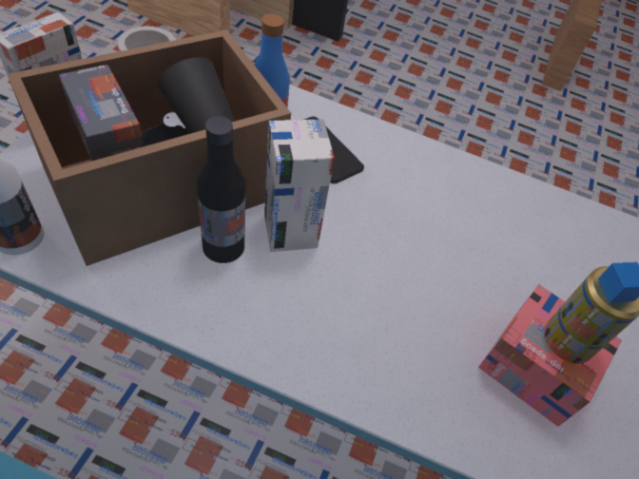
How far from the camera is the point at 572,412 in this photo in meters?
0.678

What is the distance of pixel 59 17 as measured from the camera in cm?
82.6

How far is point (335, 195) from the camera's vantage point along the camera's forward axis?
0.913 m

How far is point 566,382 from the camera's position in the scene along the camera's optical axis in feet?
2.158

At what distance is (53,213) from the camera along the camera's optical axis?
2.727 feet

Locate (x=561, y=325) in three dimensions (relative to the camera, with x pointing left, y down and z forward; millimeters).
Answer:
(-284, 101, 649)

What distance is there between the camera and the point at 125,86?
829 mm

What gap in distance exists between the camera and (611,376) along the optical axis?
0.767 metres

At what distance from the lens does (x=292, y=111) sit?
1.022m

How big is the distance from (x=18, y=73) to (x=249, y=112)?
301 mm

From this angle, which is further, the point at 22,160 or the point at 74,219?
the point at 22,160

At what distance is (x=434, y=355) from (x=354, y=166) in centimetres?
34.9

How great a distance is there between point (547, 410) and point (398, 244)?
312 millimetres

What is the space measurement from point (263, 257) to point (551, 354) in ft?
1.343

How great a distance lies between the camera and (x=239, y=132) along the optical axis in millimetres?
741

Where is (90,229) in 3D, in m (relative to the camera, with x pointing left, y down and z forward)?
(0.288, -0.013, 0.736)

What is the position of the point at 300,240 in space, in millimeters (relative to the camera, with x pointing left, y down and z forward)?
(26, 2, 822)

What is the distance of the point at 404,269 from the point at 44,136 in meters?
0.503

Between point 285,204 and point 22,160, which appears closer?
point 285,204

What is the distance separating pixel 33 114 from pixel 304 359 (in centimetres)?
44.8
